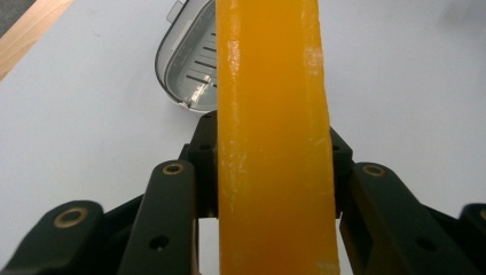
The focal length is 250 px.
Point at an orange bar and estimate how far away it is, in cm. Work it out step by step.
Position in the image: (277, 229)
Edges: (218, 138), (329, 136)
Size in pixels = √((329 - 218)² + (138 - 136)²) = 111 px
Physical size ≈ 3.4 cm
Depth = focal length × physical size / size in pixels = 250 × 3.4 / 111 = 7.7 cm
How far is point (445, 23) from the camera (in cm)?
26.8
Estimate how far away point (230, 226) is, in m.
0.071
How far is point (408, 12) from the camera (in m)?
0.272
